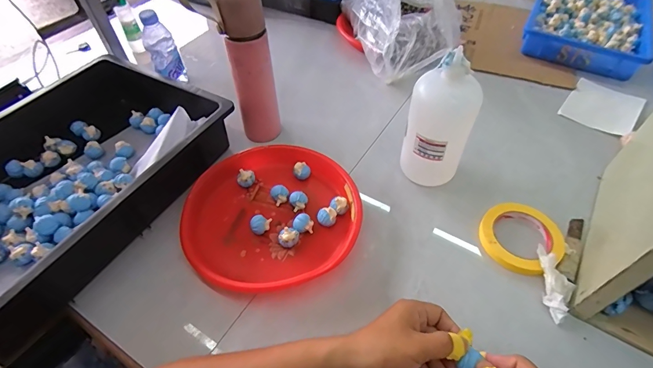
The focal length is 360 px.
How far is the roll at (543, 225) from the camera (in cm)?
51.3
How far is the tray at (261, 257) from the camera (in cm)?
54.2
